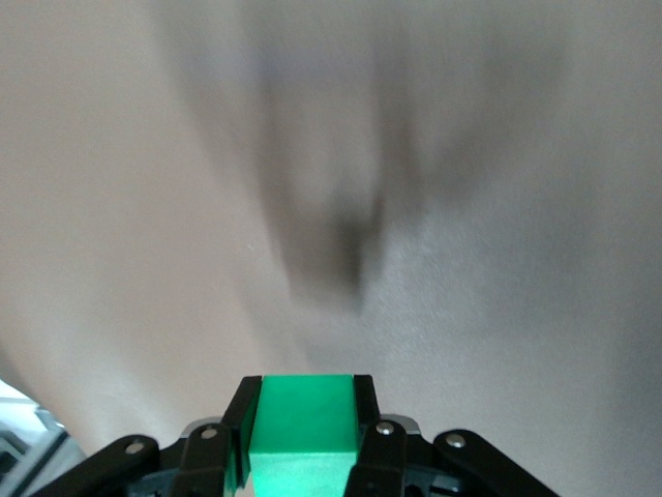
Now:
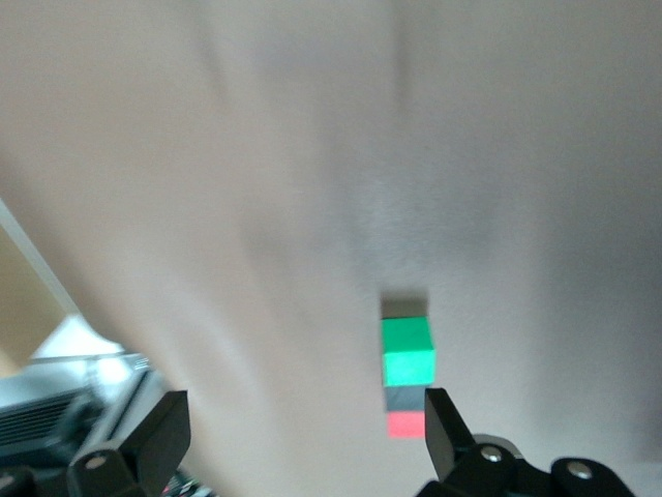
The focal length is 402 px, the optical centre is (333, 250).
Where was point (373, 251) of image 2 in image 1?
[348, 332]
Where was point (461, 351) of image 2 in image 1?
hidden
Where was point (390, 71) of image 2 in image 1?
[383, 102]
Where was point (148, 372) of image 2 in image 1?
[64, 435]
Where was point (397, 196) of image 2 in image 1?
[384, 268]
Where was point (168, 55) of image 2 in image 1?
[78, 52]
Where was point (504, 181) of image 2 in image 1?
[533, 266]
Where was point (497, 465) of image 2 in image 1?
on the gripper
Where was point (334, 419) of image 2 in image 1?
out of view
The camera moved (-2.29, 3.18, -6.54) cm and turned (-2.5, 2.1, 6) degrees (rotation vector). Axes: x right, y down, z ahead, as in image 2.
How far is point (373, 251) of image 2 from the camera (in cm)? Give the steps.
Match in image 1: (348, 332)
Lens distortion: small
Corrected for the turn = (348, 332) rotated by (2.5, -2.1, -6) degrees = (341, 313)
Disparity in y = 313 - 251 = 62 px
Pixels from centre = 313 - 250 = 63 px
Depth = (focal length * move down - pixels from centre * move ahead) / disparity = (402 * 3.18 - 63 * (-6.54)) / 62 = (1278.36 - (-412.02)) / 62 = 1690.38 / 62 = 27.3 cm
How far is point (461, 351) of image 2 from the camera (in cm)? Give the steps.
Match in image 1: hidden, so can't triangulate
Depth by eye: about 31.9 cm
